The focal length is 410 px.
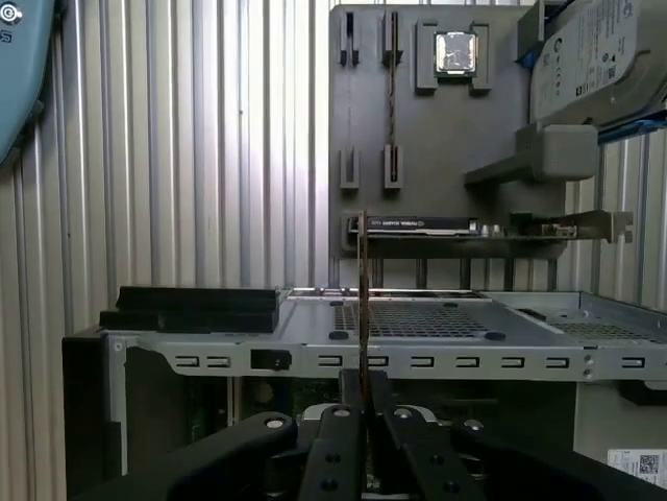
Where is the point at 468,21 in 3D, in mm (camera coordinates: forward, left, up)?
(342, -112, 196)

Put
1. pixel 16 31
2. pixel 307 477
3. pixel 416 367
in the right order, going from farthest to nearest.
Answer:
pixel 16 31
pixel 416 367
pixel 307 477

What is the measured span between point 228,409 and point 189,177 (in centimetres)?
20.3

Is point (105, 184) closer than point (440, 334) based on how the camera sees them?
No

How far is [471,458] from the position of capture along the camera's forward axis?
98 millimetres

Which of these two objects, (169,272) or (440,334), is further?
(169,272)

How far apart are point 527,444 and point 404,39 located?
33.4 cm

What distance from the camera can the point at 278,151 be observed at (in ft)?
1.174

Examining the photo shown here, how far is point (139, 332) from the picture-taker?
0.680ft

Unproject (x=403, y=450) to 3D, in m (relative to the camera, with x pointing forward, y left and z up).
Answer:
(0.092, -0.016, -0.044)

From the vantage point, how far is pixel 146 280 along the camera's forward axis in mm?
363

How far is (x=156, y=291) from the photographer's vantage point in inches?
9.02

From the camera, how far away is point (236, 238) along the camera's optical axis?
0.362 m

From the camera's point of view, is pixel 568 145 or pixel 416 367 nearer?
pixel 416 367

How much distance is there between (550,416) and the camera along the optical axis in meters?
0.236

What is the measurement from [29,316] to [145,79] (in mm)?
234

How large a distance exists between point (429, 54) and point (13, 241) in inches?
15.53

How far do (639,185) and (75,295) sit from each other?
51.2 cm

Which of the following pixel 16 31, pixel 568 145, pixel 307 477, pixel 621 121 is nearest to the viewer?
pixel 307 477

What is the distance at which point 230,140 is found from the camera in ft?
1.170

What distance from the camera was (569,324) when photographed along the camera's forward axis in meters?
0.299

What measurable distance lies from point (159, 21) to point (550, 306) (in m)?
0.417

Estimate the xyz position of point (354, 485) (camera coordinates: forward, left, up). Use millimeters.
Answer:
(77, -4, -43)
